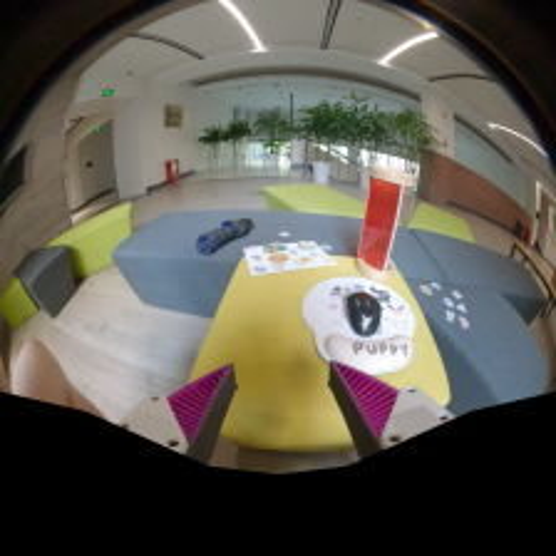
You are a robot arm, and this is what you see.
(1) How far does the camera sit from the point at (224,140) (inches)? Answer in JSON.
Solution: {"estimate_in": 205.0}
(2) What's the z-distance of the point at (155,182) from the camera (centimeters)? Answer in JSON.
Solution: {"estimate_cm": 406.7}
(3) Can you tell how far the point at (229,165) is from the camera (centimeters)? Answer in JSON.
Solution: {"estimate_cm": 568.3}
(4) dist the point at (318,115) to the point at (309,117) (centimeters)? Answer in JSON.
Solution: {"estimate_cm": 29.1}
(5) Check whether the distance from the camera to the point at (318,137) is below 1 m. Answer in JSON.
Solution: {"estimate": false}
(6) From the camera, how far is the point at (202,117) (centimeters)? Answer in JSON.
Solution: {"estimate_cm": 493.0}
